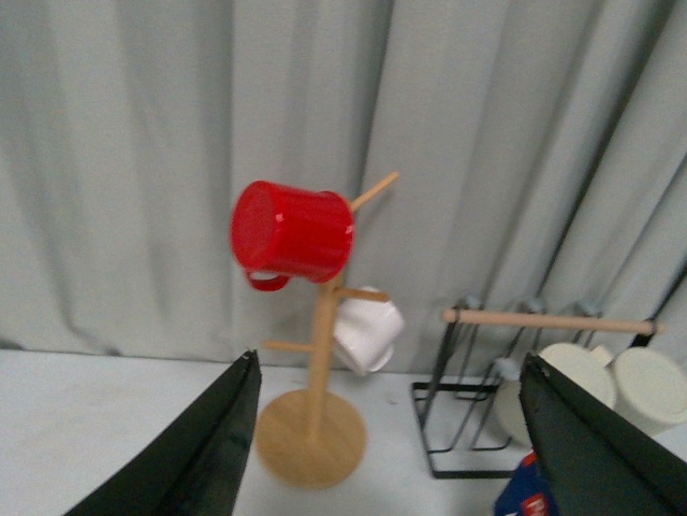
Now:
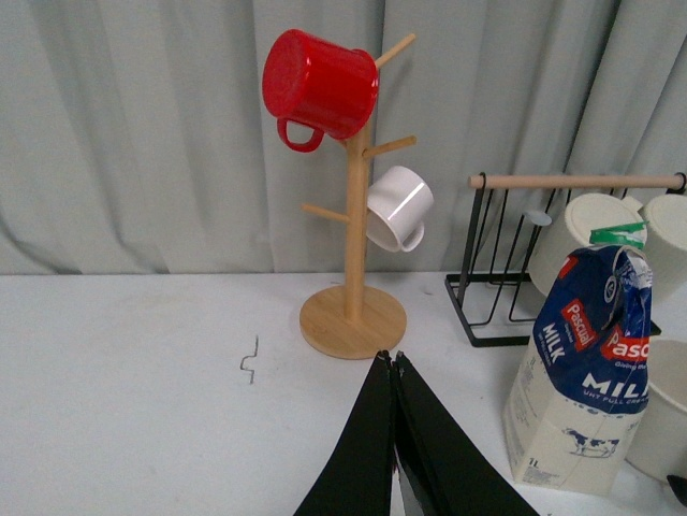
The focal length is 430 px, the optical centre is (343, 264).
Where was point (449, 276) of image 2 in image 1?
[415, 385]
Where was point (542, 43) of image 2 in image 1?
[526, 182]
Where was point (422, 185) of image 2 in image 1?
[393, 310]
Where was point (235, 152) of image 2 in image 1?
[202, 253]
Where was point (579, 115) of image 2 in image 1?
[557, 246]
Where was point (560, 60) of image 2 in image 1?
[543, 201]
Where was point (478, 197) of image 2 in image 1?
[450, 328]
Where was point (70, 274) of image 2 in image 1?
[10, 349]
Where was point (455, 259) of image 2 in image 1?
[424, 365]
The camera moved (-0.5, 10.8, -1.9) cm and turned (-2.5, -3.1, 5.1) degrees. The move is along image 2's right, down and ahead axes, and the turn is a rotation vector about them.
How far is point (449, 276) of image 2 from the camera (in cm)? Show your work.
In image 1: (415, 385)
Lens distortion: small
Corrected for the turn = (415, 385) rotated by (2.5, 3.1, -5.1) degrees = (448, 358)
Parallax in y = 358 - 276 = 82 px
Pixels from centre = 358 - 264 = 94 px
Depth = (focal length * move down - pixels from centre * move ahead) / parallax = (430 * 10.8 - 94 * (-1.9)) / 82 = (4644 - (-178.6)) / 82 = 4822.6 / 82 = 58.8 cm
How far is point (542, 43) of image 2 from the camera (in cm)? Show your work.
In image 1: (526, 182)
Lens distortion: small
Corrected for the turn = (526, 182) rotated by (2.5, 3.1, -5.1) degrees = (547, 142)
Parallax in y = 142 - 43 = 99 px
Pixels from centre = 142 - 264 = -122 px
Depth = (focal length * move down - pixels from centre * move ahead) / parallax = (430 * 10.8 - (-122) * (-1.9)) / 99 = (4644 - 231.8) / 99 = 4412.2 / 99 = 44.6 cm
